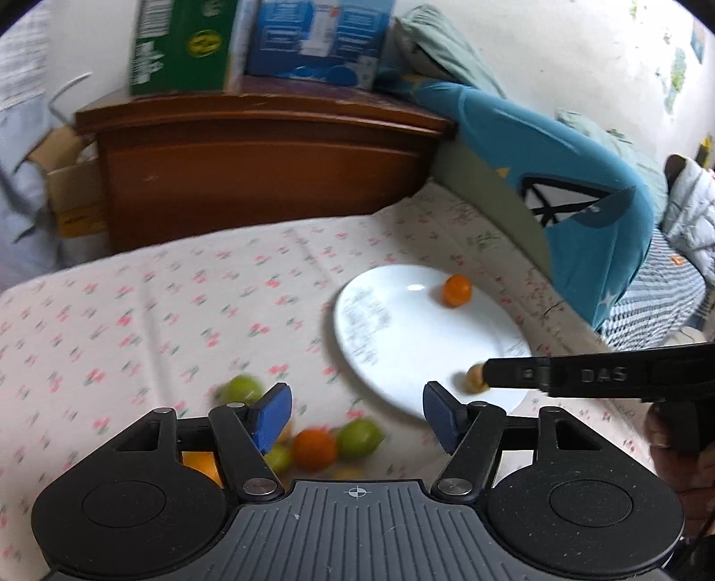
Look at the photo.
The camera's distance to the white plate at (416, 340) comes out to 319 mm.
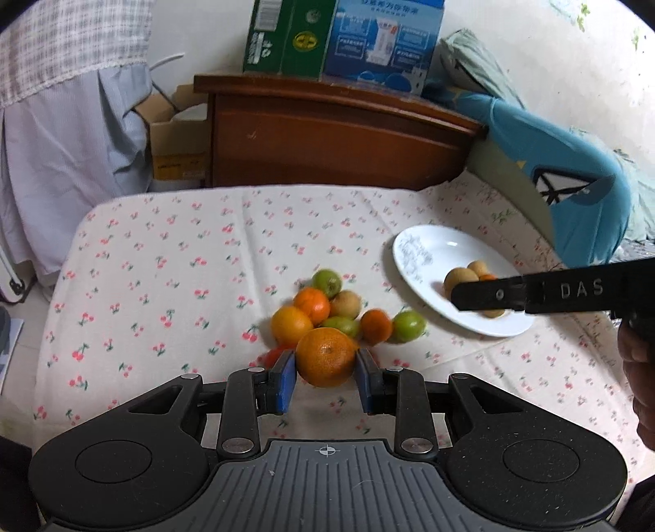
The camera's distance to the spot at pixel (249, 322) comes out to 256 mm.
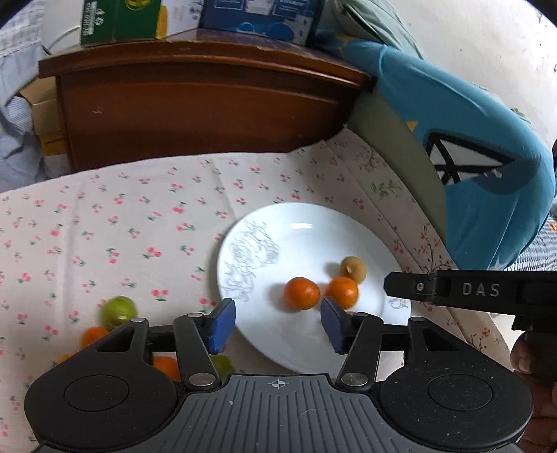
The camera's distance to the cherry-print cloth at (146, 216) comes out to 259 mm.
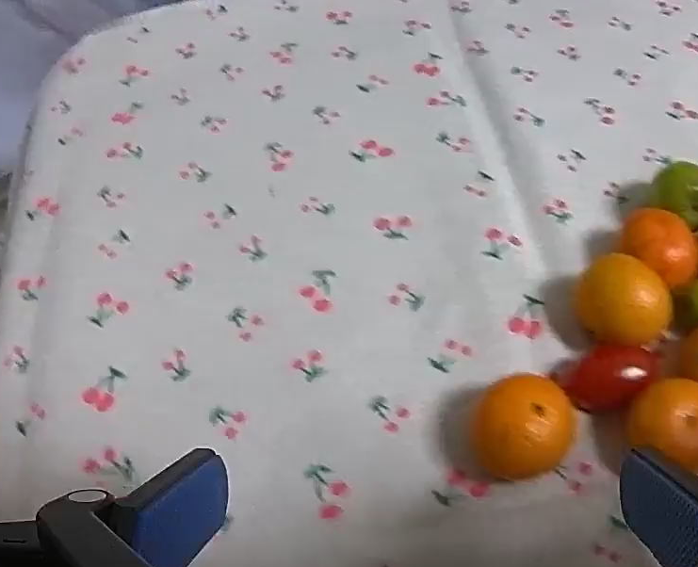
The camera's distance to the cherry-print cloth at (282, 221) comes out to 287 mm.
